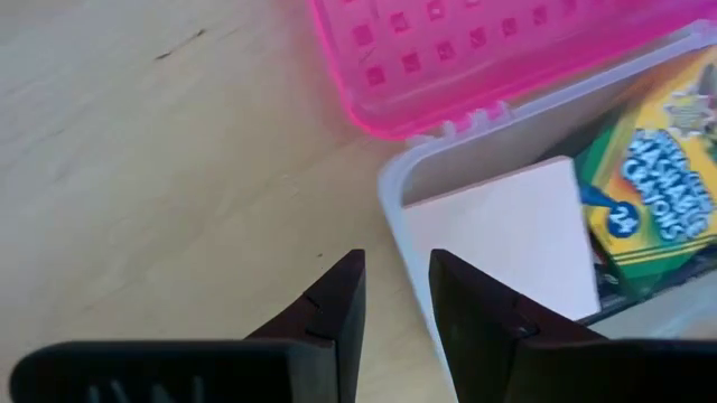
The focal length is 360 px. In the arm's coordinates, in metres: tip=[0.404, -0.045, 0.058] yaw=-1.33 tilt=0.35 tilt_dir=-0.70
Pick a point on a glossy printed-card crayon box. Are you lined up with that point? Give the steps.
Glossy printed-card crayon box: pixel (655, 185)
Spot straight below the gripper: (347, 229)
Error right in the picture: about 0.123 m
Error up in the picture: about 0.021 m
Picture right, in the arm's axes = (cos(yaw), sin(yaw)) = (cos(-1.33), sin(-1.33)) = (0.238, -0.971)
Picture up, in the arm's axes = (-sin(yaw), cos(yaw)) = (0.971, 0.238)
Move = error right * picture right + error up * picture up = 0.123 * (0.238, -0.971) + 0.021 * (0.971, 0.238) = (0.050, -0.114) m
Goal = tip + move = (0.404, -0.045) + (0.050, -0.114) = (0.454, -0.159) m
Distance to move = sqrt(0.050^2 + (-0.114)^2) = 0.124 m
Lined up (within 0.02 m)? 0.124 >= 0.02, so no
